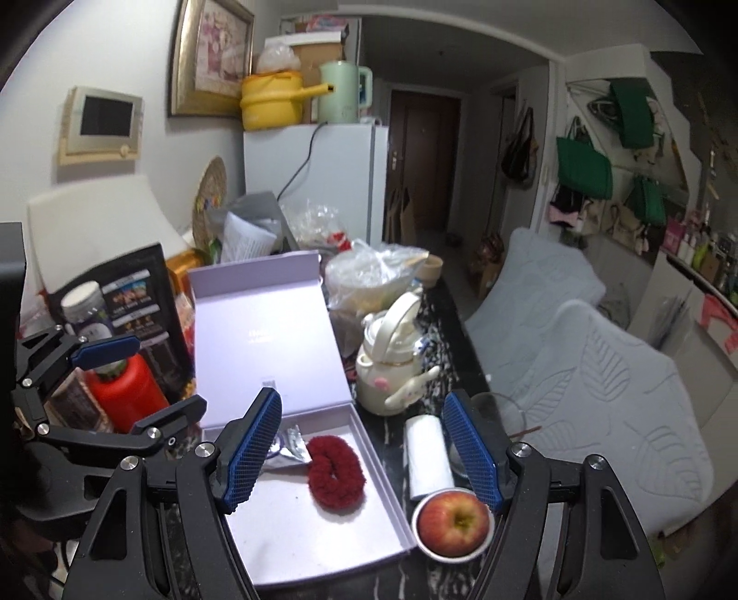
[request] How far is the spot at 350,482 from where the picture was taken?
[reply] About 29.4 cm.
[request] Guess how far the spot at 343,538 is from the lens.
[reply] About 26.6 cm.
[request] Can you measure the spot at 350,482 to the spot at 343,538?
[reply] About 8.0 cm.
[request] How far into the scene is the spot at 331,407, counting from the camera?
[reply] About 38.0 cm.
[request] How far away does the spot at 342,373 sit from the point where this was shot?
[reply] About 40.7 cm.
[request] Which has more distance from the camera: the spot at 453,217 or the spot at 337,201?
[reply] The spot at 453,217.
